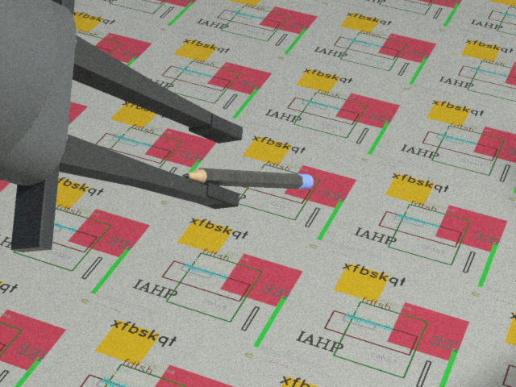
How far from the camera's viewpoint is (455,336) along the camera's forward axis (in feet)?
5.52

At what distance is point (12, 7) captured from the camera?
325mm

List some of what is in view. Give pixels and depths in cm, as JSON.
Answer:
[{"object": "pencil", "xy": [251, 178], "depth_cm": 47.3}]

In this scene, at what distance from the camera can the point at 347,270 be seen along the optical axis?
5.890 feet

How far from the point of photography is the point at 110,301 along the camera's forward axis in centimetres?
171.4

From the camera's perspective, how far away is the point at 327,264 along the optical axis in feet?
5.92

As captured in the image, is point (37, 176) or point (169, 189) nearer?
point (37, 176)

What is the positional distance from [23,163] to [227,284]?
4.625ft

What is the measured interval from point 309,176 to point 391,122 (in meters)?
1.66

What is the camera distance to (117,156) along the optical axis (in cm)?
40.0

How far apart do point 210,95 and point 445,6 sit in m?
0.68

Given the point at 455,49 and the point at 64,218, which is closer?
the point at 64,218

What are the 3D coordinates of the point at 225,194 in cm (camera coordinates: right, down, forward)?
(-1.3, 0.1, 45.1)

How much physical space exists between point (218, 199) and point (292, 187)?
2.56 inches

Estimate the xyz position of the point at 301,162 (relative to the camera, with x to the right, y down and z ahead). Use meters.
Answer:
(0.080, -0.058, 2.032)

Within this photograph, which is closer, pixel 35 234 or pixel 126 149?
pixel 35 234

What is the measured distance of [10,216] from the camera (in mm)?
1871

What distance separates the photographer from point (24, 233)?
368mm
